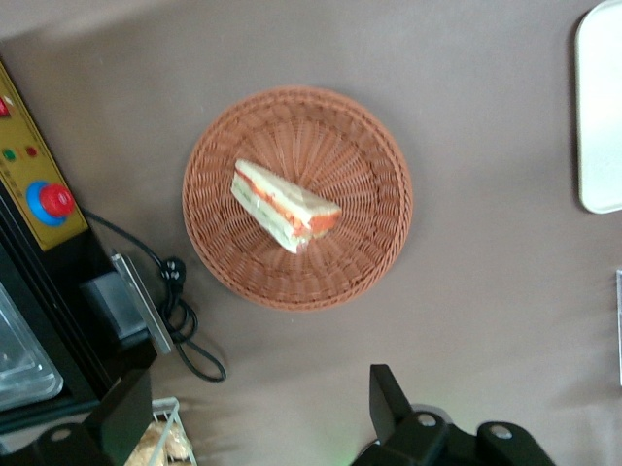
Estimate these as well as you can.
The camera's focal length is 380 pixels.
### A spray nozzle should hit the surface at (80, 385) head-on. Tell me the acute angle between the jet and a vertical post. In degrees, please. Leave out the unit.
1

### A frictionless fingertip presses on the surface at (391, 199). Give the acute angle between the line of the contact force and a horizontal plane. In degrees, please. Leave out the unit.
49

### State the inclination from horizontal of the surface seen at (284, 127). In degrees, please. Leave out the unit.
36

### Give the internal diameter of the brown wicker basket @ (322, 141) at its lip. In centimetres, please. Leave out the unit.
27

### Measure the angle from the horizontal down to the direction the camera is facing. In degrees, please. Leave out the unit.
74

